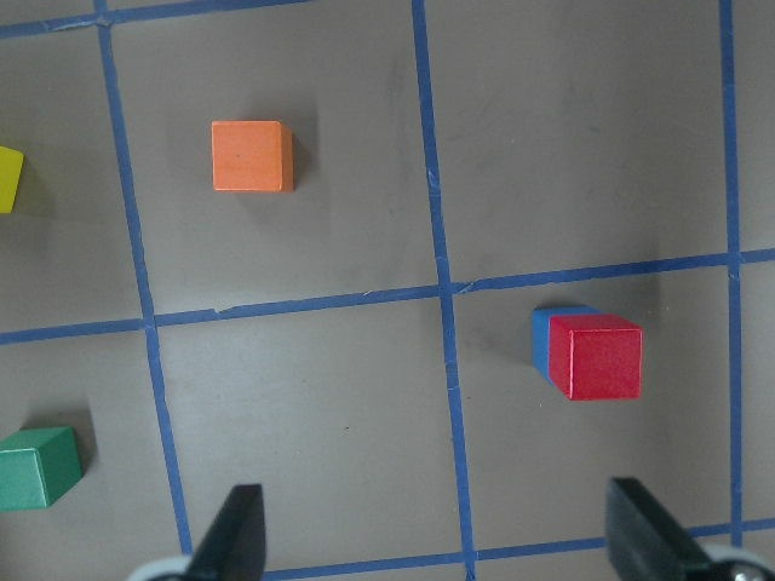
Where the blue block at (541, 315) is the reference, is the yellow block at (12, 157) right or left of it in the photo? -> left
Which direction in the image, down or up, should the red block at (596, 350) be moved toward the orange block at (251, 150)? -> up
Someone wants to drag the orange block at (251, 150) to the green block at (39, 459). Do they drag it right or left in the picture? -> left
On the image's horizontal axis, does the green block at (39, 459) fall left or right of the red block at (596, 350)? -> left
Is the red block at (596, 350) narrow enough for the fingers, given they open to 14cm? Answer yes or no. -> yes
